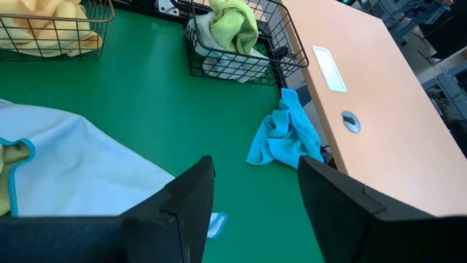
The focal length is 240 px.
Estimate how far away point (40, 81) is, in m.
0.406
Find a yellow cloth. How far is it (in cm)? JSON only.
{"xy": [55, 11], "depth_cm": 41.0}
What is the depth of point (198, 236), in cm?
7.8
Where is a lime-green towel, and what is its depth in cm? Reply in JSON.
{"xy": [234, 28], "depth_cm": 46.8}
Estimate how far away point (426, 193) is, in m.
0.720
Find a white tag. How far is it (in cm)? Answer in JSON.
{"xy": [328, 66], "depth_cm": 80.1}
